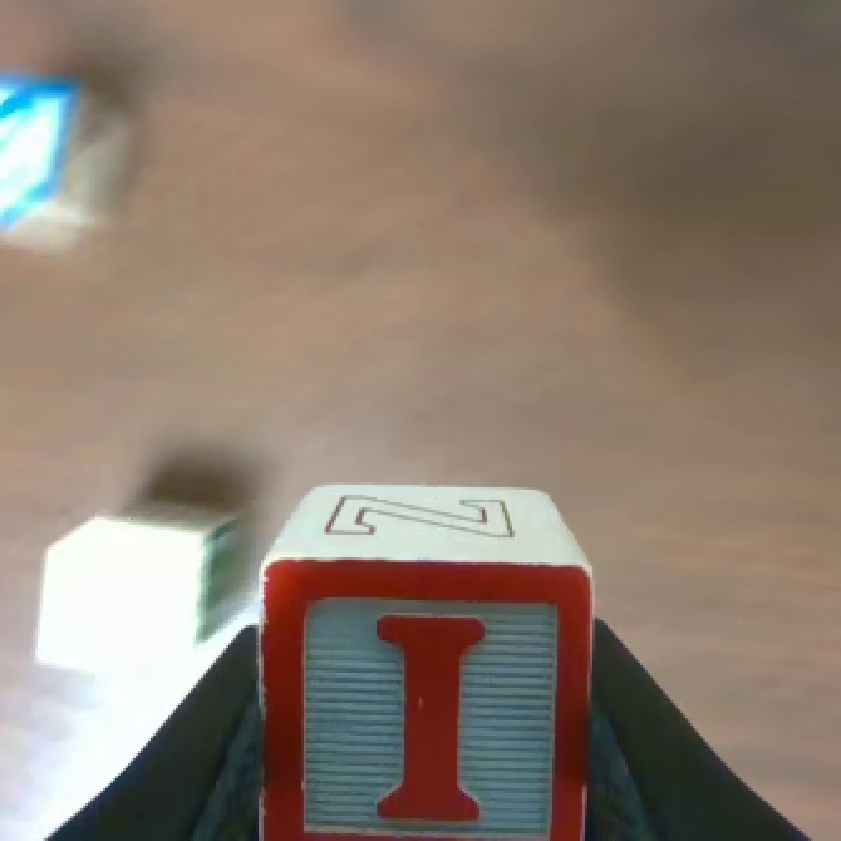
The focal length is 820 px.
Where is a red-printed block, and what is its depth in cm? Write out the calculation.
Pixel: (425, 578)
Edges: (262, 662), (588, 662)
Size in the image = 588 - 262 = 326 px
Real size ≈ 2.9 cm
Distance from the camera = focal length * real size / size in the image = 820 * 2.9 / 326 = 7.3 cm
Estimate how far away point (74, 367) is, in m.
0.226
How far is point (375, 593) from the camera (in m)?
0.073
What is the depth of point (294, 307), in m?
0.218
